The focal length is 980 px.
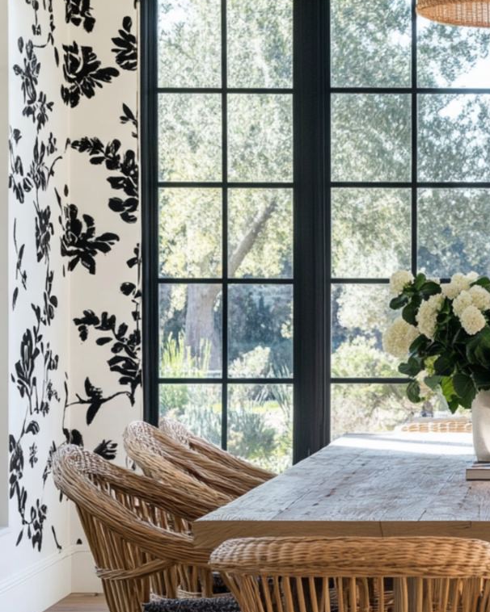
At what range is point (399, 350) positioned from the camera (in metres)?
2.77

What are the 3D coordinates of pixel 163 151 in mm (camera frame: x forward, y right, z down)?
(4925, -406, -774)

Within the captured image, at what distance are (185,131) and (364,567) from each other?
11.9ft

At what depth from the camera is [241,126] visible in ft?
16.1

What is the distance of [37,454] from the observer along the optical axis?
4426mm

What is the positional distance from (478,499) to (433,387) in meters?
0.57

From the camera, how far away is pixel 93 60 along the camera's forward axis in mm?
4844

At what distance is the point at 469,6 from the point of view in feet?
10.7

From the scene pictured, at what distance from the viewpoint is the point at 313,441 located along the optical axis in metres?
4.84

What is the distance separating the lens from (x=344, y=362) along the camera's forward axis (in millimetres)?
4876

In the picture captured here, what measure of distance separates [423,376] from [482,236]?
223 cm

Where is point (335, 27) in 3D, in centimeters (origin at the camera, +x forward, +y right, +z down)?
(490, 45, -139)

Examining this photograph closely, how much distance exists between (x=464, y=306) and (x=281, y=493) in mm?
705

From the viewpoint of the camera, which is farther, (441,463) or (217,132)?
(217,132)

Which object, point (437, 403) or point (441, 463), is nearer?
point (441, 463)

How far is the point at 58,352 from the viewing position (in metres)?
4.69

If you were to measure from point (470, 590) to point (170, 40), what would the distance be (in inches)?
151

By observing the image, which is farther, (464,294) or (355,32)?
(355,32)

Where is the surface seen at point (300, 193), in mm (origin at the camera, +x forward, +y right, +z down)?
(4891, 275, -560)

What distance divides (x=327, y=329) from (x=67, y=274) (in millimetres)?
1307

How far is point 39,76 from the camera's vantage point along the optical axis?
4499mm
